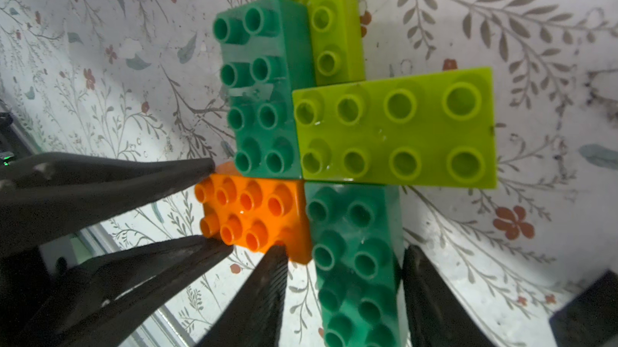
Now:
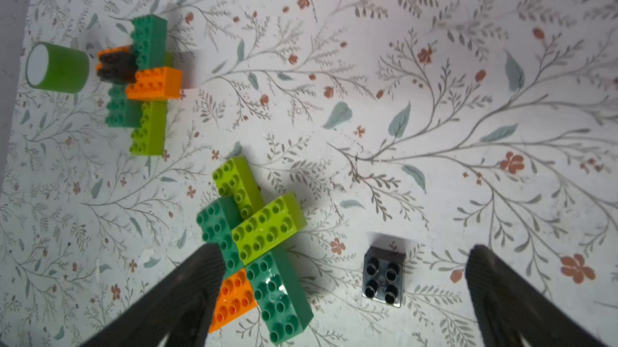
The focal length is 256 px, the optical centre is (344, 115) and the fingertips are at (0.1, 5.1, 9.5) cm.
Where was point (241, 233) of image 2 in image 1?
[320, 110]
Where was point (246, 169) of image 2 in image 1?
out of view
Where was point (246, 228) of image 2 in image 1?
[341, 105]
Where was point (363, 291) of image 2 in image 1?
out of view
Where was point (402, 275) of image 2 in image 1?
out of view
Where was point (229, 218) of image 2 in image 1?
[292, 60]
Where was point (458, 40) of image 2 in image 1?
out of view
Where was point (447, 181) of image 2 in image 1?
out of view
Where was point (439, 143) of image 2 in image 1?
out of view
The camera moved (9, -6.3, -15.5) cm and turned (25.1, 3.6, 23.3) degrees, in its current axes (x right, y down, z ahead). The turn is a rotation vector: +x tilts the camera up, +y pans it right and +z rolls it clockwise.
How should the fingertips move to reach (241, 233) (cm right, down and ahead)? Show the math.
In image 1: (320, 110)
Lens distortion: small
Corrected for the turn = (320, 110) rotated by (-25.1, -3.6, -23.3) degrees = (325, 241)
Shift in x = 325 - 241 = 84 px
Pixels from centre = 325 - 344 = -19 px
Depth = (focal length * move right - pixels from centre * move ahead) / shift = (256 * 9 - (-19) * (-15.5)) / 84 = (2304 - 294.5) / 84 = 2009.5 / 84 = 23.9 cm
Right of the camera ≈ -9.7 cm
Down from the camera ≈ 10.3 cm
From the fingertips = (right, down, depth) - fingertips = (-9.7, 10.3, 23.9) - (0.1, 5.1, 9.5) = (-9.8, 5.2, 14.4) cm
Would closing now pinch that exact spot? no
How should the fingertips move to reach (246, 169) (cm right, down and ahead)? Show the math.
In image 1: out of view, so can't triangulate
Estimated depth ≈ 28.2 cm
Right of the camera ≈ -10.9 cm
Down from the camera ≈ 5.5 cm
From the fingertips = (right, down, depth) - fingertips = (-10.9, 5.5, 28.2) - (0.1, 5.1, 9.5) = (-11.0, 0.4, 18.7) cm
Would closing now pinch that exact spot? no
